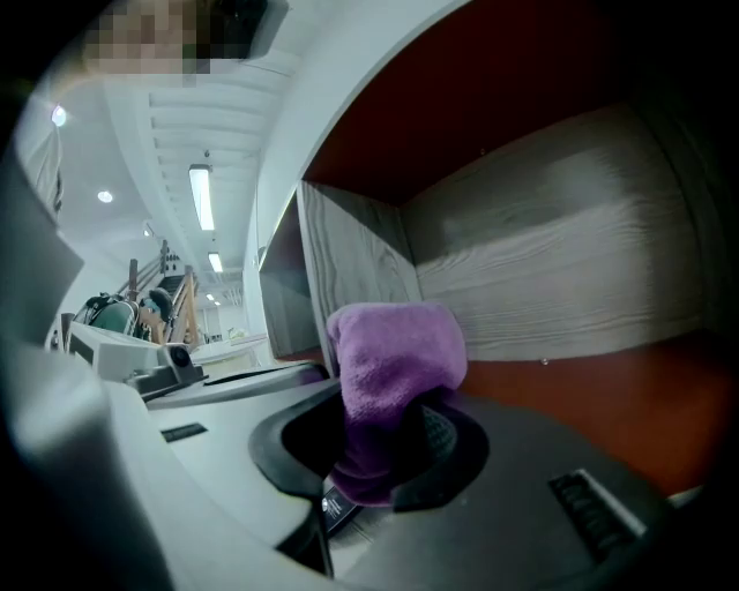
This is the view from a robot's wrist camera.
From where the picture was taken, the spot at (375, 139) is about 10.5 cm away.
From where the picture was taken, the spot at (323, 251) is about 13.5 cm away.
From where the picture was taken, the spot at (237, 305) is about 446.8 cm away.
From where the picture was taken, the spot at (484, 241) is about 14.7 cm away.
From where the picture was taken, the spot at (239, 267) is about 358.6 cm away.
